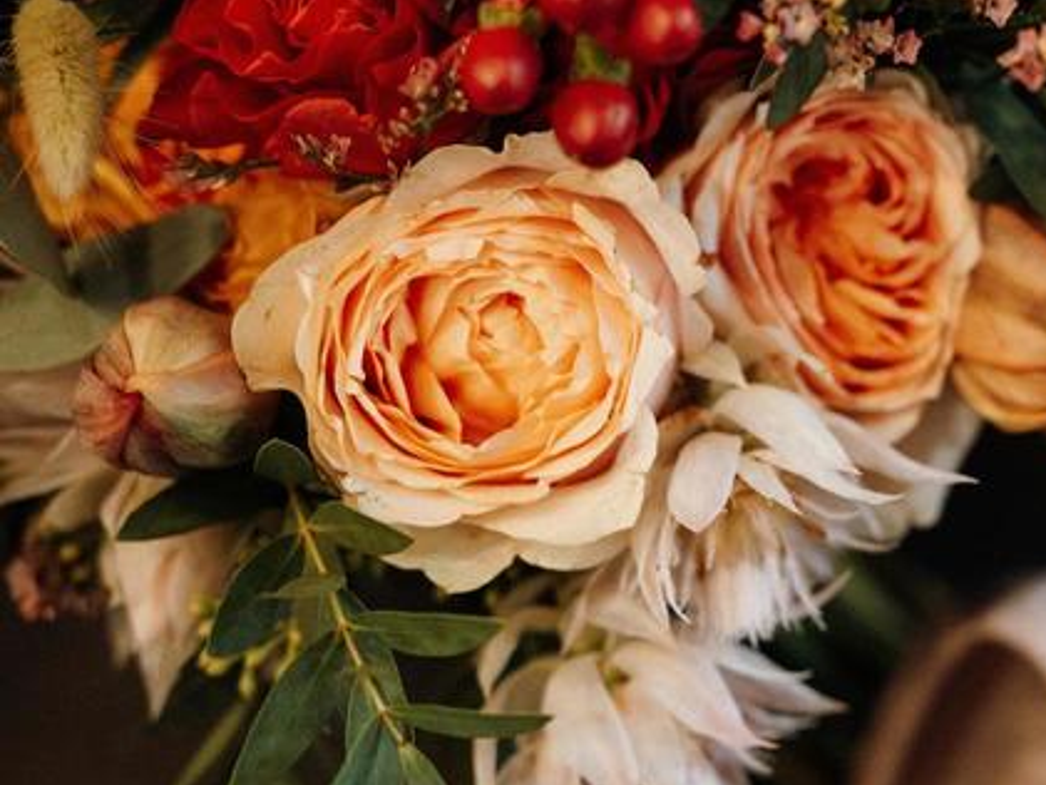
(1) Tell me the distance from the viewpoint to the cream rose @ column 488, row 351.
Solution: 43.0 cm
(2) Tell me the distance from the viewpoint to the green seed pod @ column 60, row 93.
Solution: 43.0 cm
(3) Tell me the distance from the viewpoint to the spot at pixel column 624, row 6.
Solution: 42.7 cm
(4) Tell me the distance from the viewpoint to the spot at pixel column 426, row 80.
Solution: 43.3 cm
